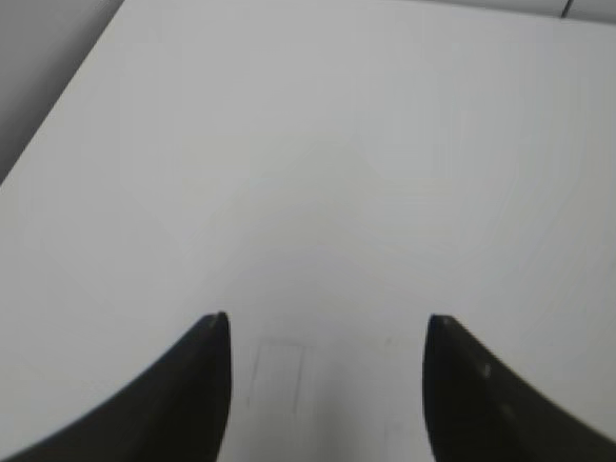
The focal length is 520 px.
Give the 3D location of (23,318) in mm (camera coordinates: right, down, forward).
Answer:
(-170, 52, 319)

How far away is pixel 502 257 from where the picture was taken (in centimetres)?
31.7

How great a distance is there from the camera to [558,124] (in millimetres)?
366

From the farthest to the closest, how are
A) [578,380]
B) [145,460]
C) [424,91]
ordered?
[424,91]
[578,380]
[145,460]

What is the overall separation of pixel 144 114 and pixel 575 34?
0.351m

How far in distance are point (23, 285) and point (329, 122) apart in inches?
9.08

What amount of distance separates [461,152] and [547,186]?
6.0 cm

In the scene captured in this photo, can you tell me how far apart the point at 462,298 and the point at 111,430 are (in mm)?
261

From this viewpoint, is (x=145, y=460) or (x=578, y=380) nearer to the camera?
(x=145, y=460)

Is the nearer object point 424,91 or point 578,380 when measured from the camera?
point 578,380

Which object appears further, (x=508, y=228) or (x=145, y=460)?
(x=508, y=228)

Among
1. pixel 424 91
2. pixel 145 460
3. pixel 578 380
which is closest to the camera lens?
pixel 145 460

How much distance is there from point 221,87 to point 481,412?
1.210 feet

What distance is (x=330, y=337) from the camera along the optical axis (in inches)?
11.81

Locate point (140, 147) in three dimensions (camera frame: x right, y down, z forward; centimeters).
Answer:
(-12.3, -6.1, 38.2)

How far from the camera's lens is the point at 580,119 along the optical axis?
36.8 cm

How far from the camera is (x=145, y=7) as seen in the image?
46.9cm

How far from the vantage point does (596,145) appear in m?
0.354

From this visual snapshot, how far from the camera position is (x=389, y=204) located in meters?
0.342

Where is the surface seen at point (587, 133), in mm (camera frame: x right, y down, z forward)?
(197, -69, 361)

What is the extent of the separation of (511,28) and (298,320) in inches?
11.97

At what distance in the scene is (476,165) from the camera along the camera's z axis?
0.354 meters

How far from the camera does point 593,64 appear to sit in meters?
0.396
